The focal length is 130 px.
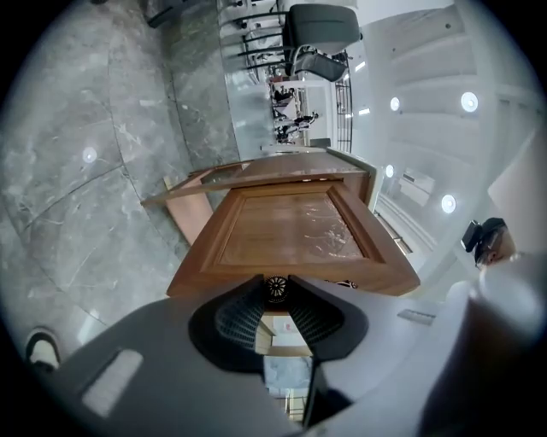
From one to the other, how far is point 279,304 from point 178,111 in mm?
890

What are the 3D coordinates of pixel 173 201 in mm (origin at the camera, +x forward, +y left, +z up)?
(393, 358, 55)

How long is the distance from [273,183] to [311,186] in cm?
8.6

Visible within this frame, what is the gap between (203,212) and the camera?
563 millimetres

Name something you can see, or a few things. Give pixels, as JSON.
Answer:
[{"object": "door panel", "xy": [291, 230]}]

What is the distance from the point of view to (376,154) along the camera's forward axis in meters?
4.198

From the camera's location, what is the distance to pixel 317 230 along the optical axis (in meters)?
0.165

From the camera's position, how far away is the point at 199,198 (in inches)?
20.97

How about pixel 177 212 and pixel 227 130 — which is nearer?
pixel 177 212

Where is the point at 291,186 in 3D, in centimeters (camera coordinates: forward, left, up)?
(28.6, -3.7, 6.7)

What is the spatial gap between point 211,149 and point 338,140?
212.89 inches

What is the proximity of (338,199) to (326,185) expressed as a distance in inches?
2.96

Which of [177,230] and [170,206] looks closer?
[170,206]

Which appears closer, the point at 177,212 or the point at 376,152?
the point at 177,212

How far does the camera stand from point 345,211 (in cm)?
18.2

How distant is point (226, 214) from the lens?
0.199 m

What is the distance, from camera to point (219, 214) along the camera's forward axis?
0.204 meters

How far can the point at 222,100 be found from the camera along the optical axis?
483 millimetres
